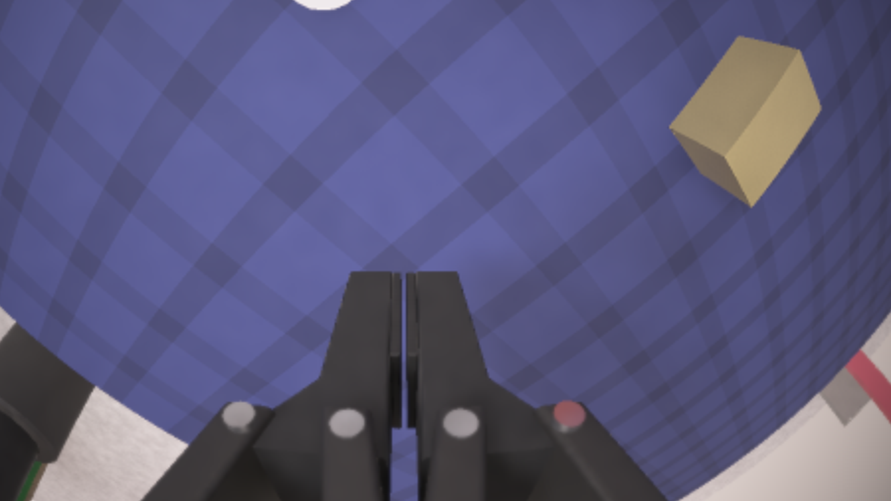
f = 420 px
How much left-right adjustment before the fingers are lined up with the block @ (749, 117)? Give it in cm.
The off-center distance of the block @ (749, 117) from the gripper centerline is 11.1 centimeters right.
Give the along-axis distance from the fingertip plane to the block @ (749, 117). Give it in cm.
Along where the gripper points, the separation between its tips and the block @ (749, 117) is 3.2 centimeters.
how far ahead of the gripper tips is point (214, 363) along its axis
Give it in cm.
The axial distance from the jaws to point (214, 363) is 5.0 centimeters.
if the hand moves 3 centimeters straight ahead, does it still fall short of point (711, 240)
Yes
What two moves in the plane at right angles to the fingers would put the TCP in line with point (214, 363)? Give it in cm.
Lining up the fingers on point (214, 363) means moving them 8.7 centimeters left and 7.8 centimeters down.
